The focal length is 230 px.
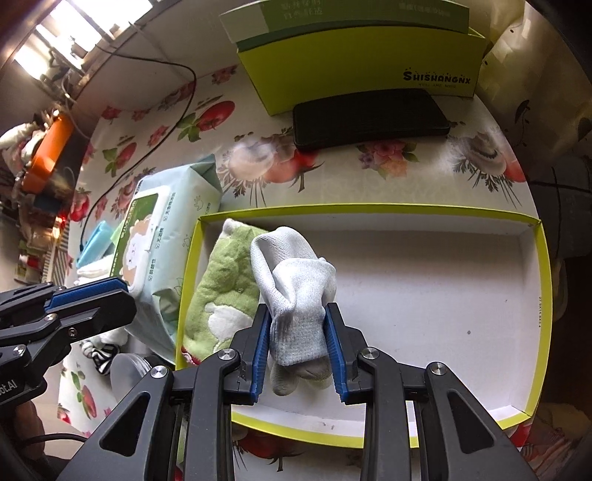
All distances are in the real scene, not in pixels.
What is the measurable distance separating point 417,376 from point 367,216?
0.373 ft

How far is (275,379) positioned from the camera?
0.108 metres

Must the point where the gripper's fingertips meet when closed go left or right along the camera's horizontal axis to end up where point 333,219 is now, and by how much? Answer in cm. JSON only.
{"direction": "right", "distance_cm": 2.7}

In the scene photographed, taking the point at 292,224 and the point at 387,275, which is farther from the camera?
the point at 292,224

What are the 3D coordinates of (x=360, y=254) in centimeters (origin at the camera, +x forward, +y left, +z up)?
(16.3, -4.8, -0.2)

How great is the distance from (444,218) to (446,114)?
14.7cm

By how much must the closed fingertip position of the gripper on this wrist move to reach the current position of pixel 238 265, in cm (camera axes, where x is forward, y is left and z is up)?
(2.2, 4.0, 2.7)

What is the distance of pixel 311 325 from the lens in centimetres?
10.2

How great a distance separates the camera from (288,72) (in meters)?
0.182

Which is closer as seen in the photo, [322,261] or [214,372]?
[214,372]

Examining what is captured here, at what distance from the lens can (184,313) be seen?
15.5 cm

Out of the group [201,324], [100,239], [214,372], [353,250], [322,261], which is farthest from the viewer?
[100,239]

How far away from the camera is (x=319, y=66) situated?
175 millimetres

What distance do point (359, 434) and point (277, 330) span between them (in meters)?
0.115

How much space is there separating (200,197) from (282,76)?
15.4 centimetres

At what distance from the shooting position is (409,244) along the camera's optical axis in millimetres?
154

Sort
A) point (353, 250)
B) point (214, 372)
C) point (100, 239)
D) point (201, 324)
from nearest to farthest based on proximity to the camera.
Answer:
point (214, 372)
point (201, 324)
point (353, 250)
point (100, 239)

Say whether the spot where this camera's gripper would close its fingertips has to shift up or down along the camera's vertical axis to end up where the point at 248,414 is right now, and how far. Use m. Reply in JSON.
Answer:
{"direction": "down", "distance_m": 0.095}

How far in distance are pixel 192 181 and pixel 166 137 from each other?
0.768ft

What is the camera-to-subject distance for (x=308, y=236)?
178mm

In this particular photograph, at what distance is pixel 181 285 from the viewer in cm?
16.2

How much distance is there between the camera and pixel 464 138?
0.539ft

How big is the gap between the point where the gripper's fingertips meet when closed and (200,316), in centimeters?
7.0

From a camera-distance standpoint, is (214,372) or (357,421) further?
(357,421)

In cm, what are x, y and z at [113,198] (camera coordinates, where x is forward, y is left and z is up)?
(31.4, 33.7, 9.8)

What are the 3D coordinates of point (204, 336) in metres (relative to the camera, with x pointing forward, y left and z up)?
(0.143, 0.064, -0.060)

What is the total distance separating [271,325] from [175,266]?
10.1 cm
